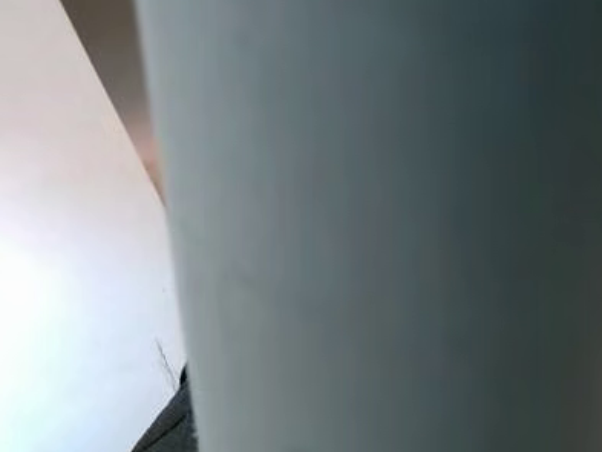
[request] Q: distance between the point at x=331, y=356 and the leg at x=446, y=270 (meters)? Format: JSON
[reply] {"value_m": 0.014}
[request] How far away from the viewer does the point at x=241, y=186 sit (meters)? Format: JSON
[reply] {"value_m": 0.062}
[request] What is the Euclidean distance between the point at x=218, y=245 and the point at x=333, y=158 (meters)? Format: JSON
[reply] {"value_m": 0.016}
